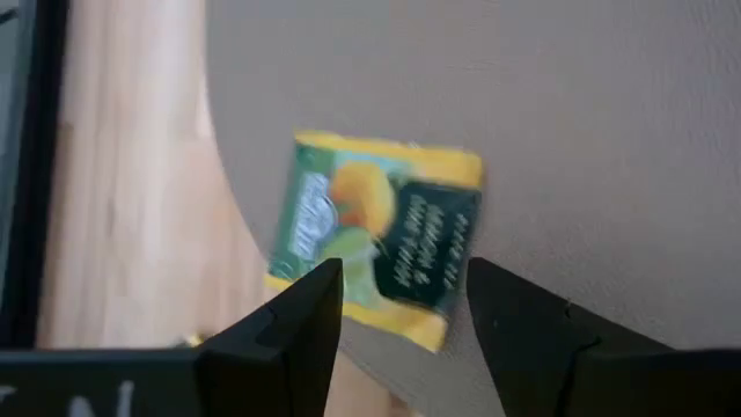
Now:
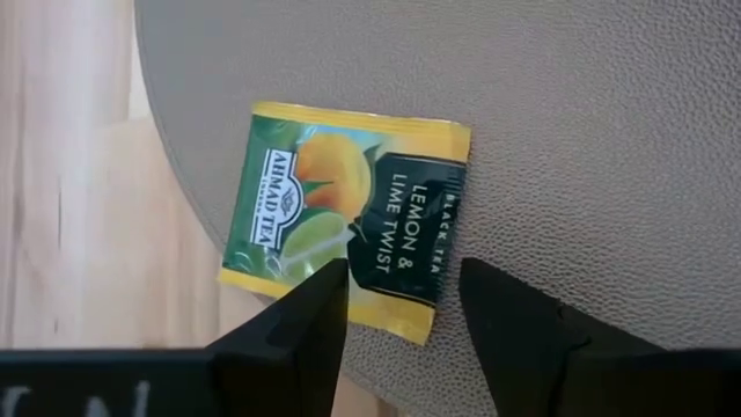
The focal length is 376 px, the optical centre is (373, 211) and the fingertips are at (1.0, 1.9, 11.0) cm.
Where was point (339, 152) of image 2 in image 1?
[369, 176]
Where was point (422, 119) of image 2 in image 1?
[440, 150]
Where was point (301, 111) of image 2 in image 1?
[337, 140]
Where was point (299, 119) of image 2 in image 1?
[334, 147]
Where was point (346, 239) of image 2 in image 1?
[372, 255]
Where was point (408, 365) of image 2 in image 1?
[421, 368]
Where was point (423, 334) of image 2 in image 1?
[436, 341]
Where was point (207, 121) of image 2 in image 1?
[260, 143]
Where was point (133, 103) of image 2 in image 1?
[201, 125]
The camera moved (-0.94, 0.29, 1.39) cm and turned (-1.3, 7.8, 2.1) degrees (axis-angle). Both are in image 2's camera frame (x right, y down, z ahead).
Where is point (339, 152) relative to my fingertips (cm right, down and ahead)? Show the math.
In image 1: (369, 176)
Lens distortion: small
Corrected for the turn = (369, 176) rotated by (1.3, -7.8, -2.1) degrees = (316, 168)
Shift in x = 316 − 339 = -23 px
Pixels from centre = 316 − 373 = -57 px
Depth = (focal length × move right − pixels from centre × move ahead) / shift = (376 × (-0.94) − (-57) × 1.39) / (-23) = (-353.44 − (-79.23)) / (-23) = -274.21 / (-23) = 11.9 cm
Right of the camera = (x − centre x) × depth / focal length = (339 − 373) × 11.9 / 376 = -1.1 cm
Down from the camera = (y − centre y) × depth / focal length = (152 − 211) × 11.9 / 376 = -1.9 cm
Offset = (right, down, depth) − fingertips = (-1.1, -1.9, 11.9) − (1.0, 1.9, 11.0) = (-2.1, -3.8, 0.9) cm
Would the fingertips close on that exact spot? no
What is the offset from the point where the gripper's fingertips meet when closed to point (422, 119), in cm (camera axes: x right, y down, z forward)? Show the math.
In image 1: (440, 150)
Lens distortion: small
Corrected for the turn = (440, 150) rotated by (1.3, -7.8, -2.1) degrees = (386, 141)
Shift in x = 386 − 422 = -36 px
Pixels from centre = 386 − 373 = 13 px
Depth = (focal length × move right − pixels from centre × move ahead) / shift = (376 × (-0.94) − 13 × 1.39) / (-36) = (-353.44 − 18.07) / (-36) = -371.51 / (-36) = 10.3 cm
Right of the camera = (x − centre x) × depth / focal length = (422 − 373) × 10.3 / 376 = 1.3 cm
Down from the camera = (y − centre y) × depth / focal length = (119 − 211) × 10.3 / 376 = -2.5 cm
Offset = (right, down, depth) − fingertips = (1.3, -2.5, 10.3) − (1.0, 1.9, 11.0) = (0.3, -4.4, -0.7) cm
Would the fingertips close on that exact spot? no
